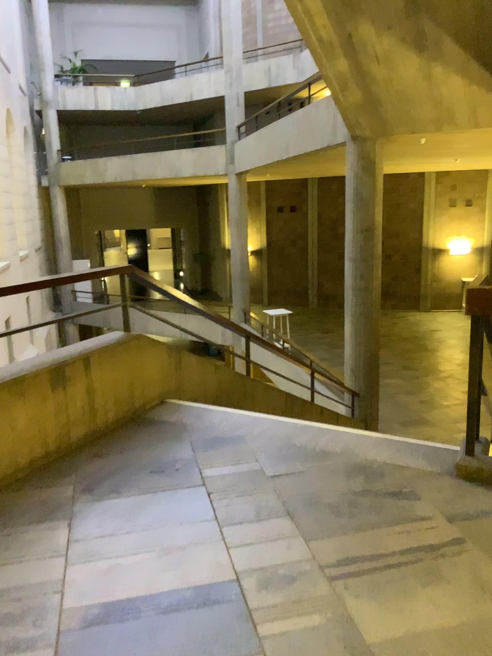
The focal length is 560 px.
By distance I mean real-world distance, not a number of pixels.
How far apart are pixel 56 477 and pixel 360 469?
1514 millimetres

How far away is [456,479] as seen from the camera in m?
2.69

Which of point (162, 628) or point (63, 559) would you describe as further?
point (63, 559)

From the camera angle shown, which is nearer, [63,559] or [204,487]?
[63,559]

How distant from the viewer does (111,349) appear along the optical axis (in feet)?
11.3

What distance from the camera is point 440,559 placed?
6.89 feet

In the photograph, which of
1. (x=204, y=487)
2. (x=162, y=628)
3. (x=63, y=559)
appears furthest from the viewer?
(x=204, y=487)

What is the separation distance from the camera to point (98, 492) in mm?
2646

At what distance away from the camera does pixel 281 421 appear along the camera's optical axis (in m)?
3.48

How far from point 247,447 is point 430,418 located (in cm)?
111

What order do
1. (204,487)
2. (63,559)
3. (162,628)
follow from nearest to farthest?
(162,628) → (63,559) → (204,487)

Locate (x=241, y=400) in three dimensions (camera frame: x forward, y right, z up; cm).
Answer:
(403, -3, -51)

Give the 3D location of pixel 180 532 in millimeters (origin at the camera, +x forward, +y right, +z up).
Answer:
(2315, -266, -835)

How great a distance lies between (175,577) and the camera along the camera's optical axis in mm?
2036

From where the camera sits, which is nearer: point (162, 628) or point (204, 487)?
point (162, 628)

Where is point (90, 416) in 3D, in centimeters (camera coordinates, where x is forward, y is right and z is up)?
(327, -90, -51)

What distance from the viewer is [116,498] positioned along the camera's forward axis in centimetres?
260

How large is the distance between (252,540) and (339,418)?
4.84ft

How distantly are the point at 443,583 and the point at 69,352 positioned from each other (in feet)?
7.13

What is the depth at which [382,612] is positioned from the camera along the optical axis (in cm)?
184

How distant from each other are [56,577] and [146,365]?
5.82ft

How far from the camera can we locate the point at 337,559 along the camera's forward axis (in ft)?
6.92

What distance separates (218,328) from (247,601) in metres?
2.97
